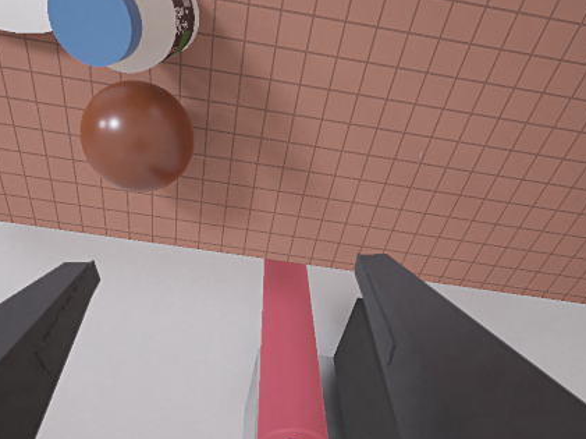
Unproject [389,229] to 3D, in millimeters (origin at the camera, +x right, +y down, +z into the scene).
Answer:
(76, 9, 299)

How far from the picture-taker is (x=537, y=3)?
22.5 centimetres

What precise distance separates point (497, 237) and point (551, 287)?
84mm

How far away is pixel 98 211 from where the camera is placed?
27.6 cm

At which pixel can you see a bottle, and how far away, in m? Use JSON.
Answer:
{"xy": [123, 14], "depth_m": 0.125}

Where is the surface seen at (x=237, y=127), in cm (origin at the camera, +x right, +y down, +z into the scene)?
(-4.1, -6.4, 24.9)

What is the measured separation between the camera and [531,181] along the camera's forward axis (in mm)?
284

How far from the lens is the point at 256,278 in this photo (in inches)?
43.82

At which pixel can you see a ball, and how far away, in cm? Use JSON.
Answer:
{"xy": [137, 135], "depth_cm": 18.5}

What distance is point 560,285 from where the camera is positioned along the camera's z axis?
13.30 inches

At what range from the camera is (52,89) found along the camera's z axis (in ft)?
0.750

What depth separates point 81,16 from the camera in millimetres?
125

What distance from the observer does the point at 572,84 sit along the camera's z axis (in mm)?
249
